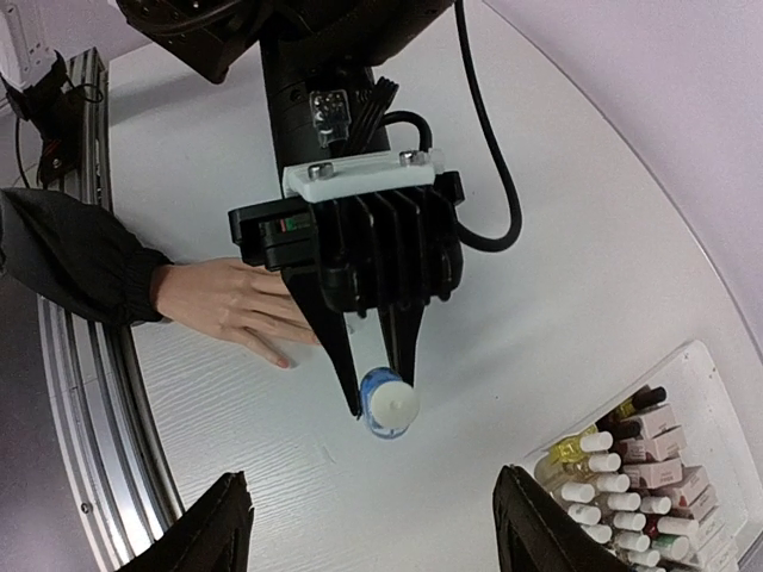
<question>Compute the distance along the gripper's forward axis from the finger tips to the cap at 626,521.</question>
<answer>It's 86 mm.</answer>
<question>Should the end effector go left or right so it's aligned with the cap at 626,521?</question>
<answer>Should be right.</answer>
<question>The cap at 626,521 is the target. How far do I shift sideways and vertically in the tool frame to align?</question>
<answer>You'd move 220 mm right and 211 mm down.</answer>
